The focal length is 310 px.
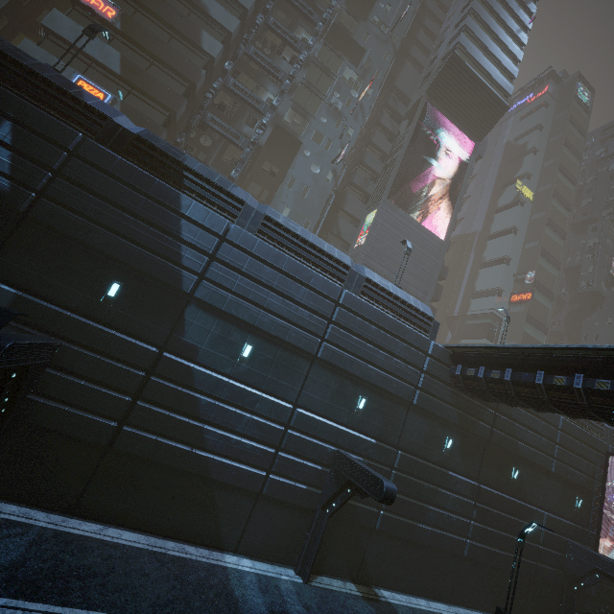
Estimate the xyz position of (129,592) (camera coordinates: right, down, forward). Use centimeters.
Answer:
(-478, 767, 825)

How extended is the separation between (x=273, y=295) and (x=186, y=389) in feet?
16.9

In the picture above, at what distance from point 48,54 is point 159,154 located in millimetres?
15596

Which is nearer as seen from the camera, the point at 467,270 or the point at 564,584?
the point at 564,584

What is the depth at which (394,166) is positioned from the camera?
104 feet

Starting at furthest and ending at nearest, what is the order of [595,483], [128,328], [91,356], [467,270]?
[467,270]
[595,483]
[128,328]
[91,356]

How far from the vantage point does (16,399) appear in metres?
9.33

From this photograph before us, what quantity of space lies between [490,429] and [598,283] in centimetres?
5419

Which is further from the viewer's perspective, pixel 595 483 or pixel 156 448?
pixel 595 483

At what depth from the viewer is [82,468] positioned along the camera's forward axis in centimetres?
1045

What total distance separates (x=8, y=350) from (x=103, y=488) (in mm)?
6160

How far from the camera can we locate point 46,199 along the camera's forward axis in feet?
35.7

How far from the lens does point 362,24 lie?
34.2 metres

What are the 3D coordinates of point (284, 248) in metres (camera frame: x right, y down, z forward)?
(-1.07, -2.74, 14.51)

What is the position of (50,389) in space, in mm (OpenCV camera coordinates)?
(-8510, 2752, 10180)

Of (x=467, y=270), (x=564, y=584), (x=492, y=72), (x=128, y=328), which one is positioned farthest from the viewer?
(x=467, y=270)

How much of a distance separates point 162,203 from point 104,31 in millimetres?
10780

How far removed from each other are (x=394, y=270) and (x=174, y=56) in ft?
81.8

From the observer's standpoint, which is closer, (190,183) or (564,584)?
(190,183)

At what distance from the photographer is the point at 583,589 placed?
17922 millimetres

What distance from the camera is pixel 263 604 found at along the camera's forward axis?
32.6ft

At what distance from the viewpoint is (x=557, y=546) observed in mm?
18891

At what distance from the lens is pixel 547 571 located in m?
18.3
